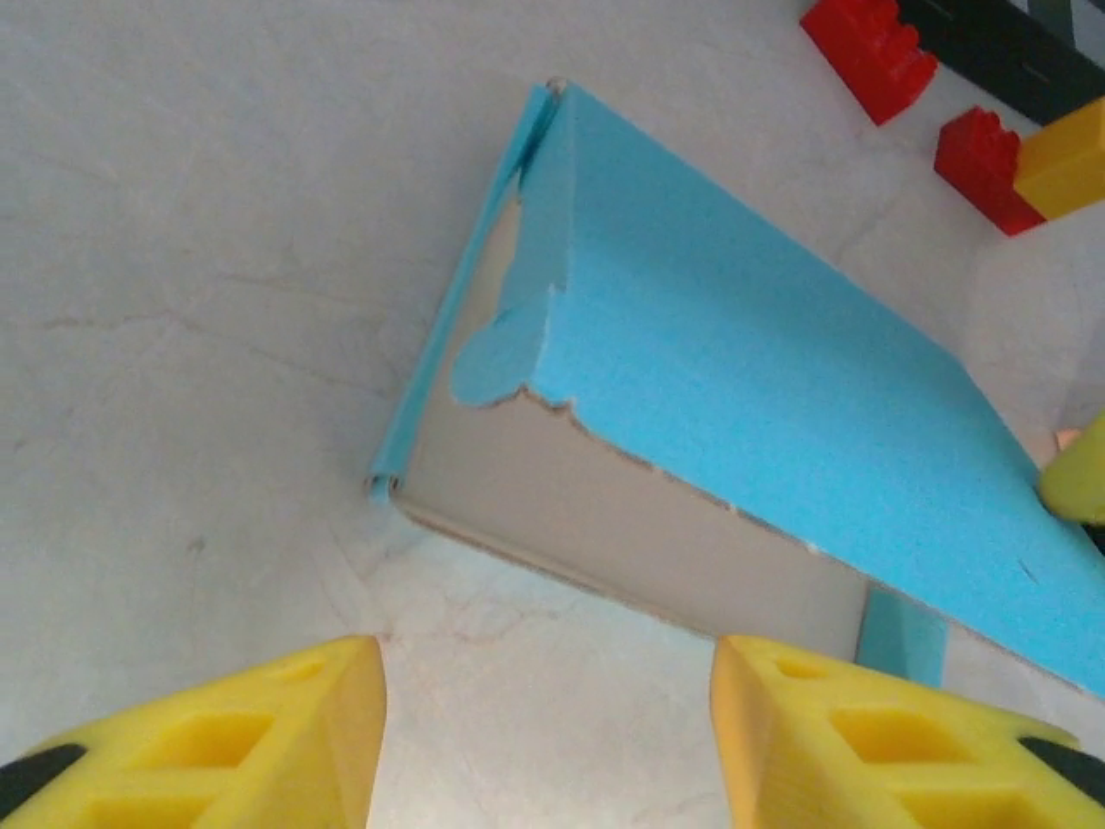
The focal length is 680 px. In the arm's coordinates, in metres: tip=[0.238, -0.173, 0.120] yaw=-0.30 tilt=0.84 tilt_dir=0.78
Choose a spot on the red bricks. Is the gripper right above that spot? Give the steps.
Red bricks: pixel (874, 38)
Spot straight below the gripper: (368, 637)
Offset right in the picture ~ 0.206 m
Offset up in the picture ~ 0.254 m
Picture right, in the arm's axes = (cos(yaw), sin(yaw)) = (cos(-0.30), sin(-0.30)) = (0.955, -0.296)
Picture up, in the arm's axes = (-sin(yaw), cos(yaw)) = (0.296, 0.955)
Move = offset right * picture right + offset up * picture up = 0.206 * (0.955, -0.296) + 0.254 * (0.296, 0.955) = (0.272, 0.182) m
Goal = tip + move = (0.238, -0.173) + (0.272, 0.182) = (0.510, 0.009) m
Distance to move = sqrt(0.272**2 + 0.182**2) = 0.327 m
Lined up (within 0.02 m)? 0.327 >= 0.02, so no
